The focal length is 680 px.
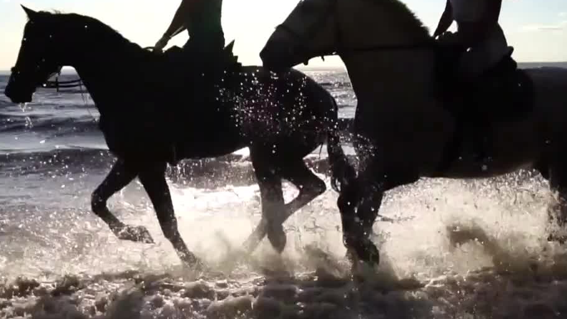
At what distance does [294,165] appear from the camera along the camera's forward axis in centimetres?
703

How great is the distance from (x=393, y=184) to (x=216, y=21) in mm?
2387

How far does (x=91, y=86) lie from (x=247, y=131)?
62.7 inches

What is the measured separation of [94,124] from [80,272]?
20.8 metres

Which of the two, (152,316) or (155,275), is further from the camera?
(155,275)

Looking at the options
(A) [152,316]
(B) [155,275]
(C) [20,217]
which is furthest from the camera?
(C) [20,217]

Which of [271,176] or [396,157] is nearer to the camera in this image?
[396,157]

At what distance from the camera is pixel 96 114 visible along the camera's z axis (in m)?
27.9

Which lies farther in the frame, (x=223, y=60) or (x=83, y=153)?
(x=83, y=153)

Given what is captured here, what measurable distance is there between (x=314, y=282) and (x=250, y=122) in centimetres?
171

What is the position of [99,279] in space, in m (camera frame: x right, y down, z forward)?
(-1.77, 1.16, 6.50)

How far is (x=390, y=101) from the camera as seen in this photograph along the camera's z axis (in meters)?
5.63

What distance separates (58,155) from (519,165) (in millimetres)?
13488

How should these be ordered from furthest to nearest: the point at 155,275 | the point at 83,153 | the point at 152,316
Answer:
the point at 83,153
the point at 155,275
the point at 152,316

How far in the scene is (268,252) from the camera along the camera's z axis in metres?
7.11

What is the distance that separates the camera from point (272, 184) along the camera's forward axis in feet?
23.1

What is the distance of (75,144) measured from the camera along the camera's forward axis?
2060 centimetres

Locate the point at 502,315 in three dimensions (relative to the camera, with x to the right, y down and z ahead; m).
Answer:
(1.65, 1.18, 5.29)

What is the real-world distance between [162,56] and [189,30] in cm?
37

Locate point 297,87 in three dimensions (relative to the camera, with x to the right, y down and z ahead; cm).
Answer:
(14, -72, 679)

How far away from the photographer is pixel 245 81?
263 inches

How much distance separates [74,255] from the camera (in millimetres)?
7635

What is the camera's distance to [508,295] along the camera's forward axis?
5.66m
